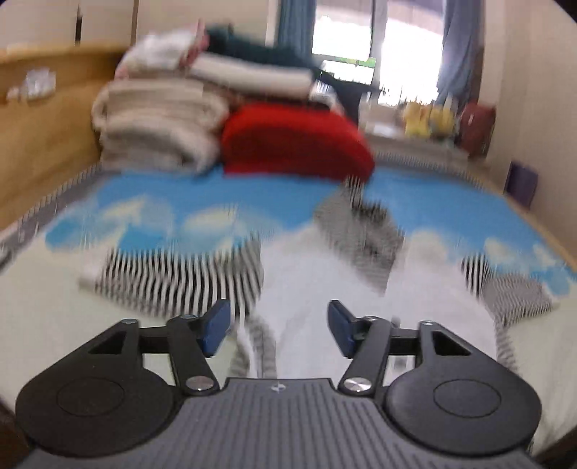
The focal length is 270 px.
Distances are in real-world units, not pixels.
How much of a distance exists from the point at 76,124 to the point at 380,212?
123.5cm

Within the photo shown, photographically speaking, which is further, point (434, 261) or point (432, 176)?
point (432, 176)

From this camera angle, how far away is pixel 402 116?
1.442 m

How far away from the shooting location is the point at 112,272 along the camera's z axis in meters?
0.488

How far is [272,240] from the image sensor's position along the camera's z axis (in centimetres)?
63.8

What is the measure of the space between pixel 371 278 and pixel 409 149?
3.751 ft

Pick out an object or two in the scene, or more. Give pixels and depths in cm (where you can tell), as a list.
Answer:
- red cushion [292,144]: 90.1 cm
- bed sheet [43,318]
- striped collar [361,231]: 68.4 cm

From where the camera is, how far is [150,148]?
920 millimetres

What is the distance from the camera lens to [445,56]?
1.441 metres

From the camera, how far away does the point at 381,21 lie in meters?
1.542

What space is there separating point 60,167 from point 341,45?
214.6cm

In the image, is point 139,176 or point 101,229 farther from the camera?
point 139,176

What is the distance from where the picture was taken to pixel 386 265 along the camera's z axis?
58.0 cm

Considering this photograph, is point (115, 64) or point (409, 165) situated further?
point (409, 165)

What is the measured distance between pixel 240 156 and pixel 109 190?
51.5 centimetres

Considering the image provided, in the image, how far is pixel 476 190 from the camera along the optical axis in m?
1.123

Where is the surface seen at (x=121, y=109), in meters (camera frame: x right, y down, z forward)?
(-0.671, -0.553, 0.872)

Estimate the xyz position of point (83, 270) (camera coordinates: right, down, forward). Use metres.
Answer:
(-0.452, 0.067, 0.484)
